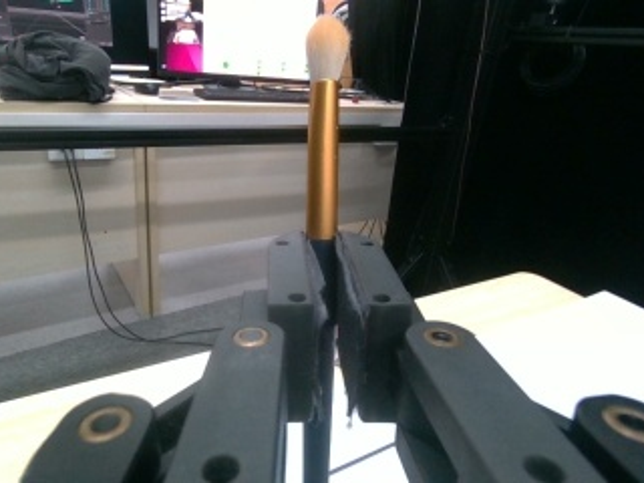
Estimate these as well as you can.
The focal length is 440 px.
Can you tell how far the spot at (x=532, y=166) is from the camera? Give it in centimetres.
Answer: Close to 138 centimetres.
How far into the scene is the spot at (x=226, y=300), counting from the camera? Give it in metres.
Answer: Roughly 1.72 metres.
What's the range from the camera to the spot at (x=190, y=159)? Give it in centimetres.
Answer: About 138 centimetres.
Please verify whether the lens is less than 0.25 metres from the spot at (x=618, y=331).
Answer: No.
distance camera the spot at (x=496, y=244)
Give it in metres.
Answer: Looks like 1.52 metres.
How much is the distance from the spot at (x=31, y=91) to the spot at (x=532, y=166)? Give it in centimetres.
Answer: About 142 centimetres apart.
